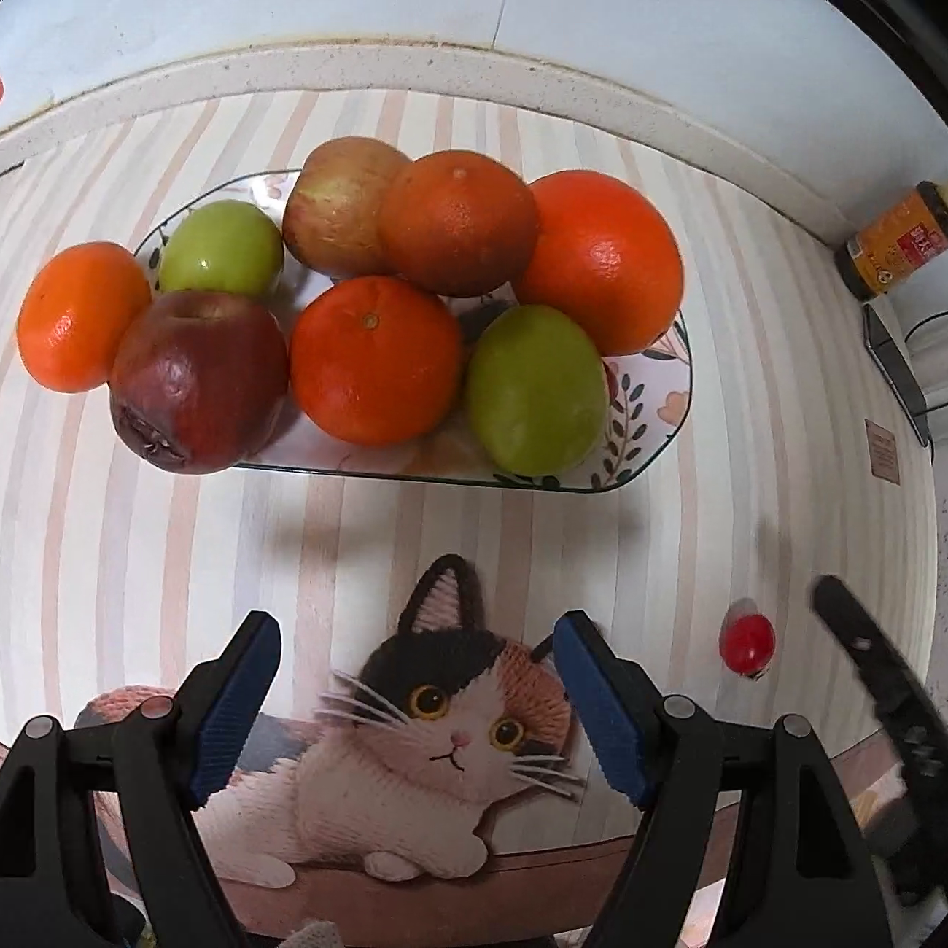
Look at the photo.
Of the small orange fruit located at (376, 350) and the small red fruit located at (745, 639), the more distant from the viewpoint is the small red fruit.
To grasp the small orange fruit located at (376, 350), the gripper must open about 5.9 centimeters.
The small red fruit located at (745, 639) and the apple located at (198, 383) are 26.0 centimeters apart.
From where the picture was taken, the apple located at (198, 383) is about 12.1 centimeters away.
